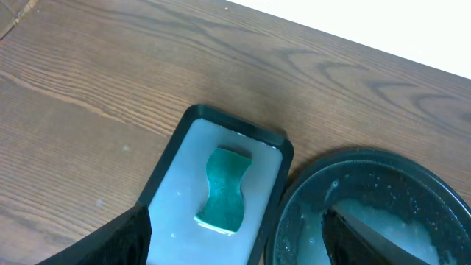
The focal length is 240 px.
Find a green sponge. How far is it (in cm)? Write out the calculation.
Location: (219, 216)
Endpoints: (216, 230), (233, 152)
Size in pixels = sqrt((233 - 216)^2 + (230 - 152)^2) = 80 px
Actual size ≈ 11.6 cm
Distance from the camera = focal length * actual size / size in pixels = 240 * 11.6 / 80 = 34.8 cm
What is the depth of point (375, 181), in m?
0.41
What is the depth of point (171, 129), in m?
0.42
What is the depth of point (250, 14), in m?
0.53
